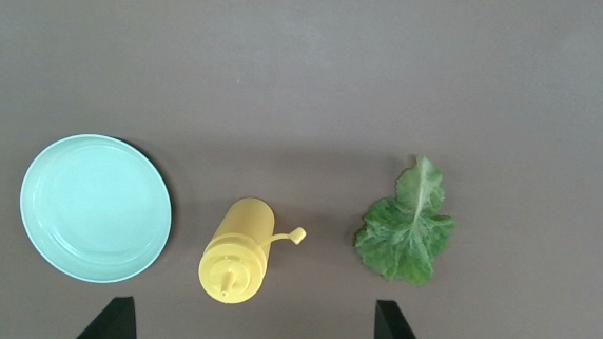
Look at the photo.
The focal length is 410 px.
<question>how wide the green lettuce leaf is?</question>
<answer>roughly 10.6 centimeters</answer>
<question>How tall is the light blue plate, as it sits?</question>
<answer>roughly 2.1 centimeters</answer>
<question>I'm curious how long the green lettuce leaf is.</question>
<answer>roughly 15.8 centimeters</answer>
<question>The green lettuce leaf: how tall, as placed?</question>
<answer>roughly 2.7 centimeters</answer>
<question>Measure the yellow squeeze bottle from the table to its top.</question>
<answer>roughly 19.0 centimeters</answer>
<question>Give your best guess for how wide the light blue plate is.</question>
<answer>roughly 19.7 centimeters</answer>
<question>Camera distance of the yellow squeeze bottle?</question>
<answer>roughly 36.1 centimeters</answer>
